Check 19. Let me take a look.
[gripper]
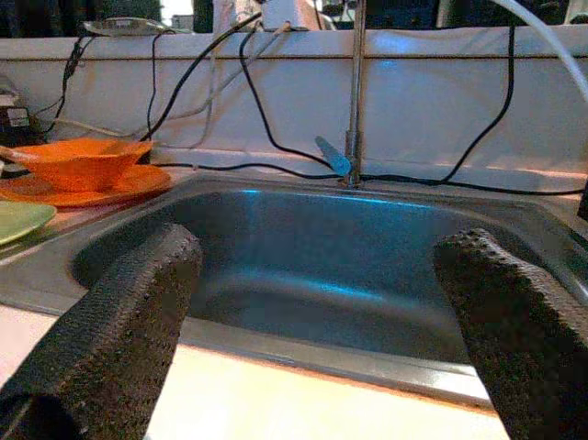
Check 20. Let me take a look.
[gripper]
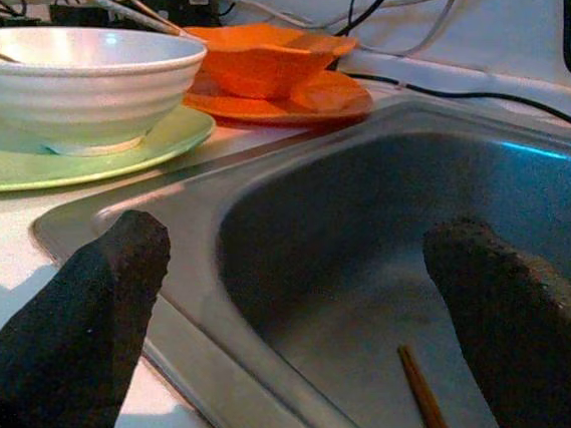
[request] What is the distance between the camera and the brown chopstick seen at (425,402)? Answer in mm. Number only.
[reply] 330
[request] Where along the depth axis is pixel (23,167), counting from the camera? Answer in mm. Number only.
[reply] 227
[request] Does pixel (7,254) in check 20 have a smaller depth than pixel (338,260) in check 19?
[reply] Yes.
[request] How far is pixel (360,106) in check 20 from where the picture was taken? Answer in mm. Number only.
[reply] 389
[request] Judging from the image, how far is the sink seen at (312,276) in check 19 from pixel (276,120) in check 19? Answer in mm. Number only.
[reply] 265
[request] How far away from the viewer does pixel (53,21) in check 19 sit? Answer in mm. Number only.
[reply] 751
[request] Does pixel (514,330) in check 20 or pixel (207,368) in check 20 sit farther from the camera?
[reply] pixel (207,368) in check 20
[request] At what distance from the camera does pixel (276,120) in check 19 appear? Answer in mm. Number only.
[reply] 617
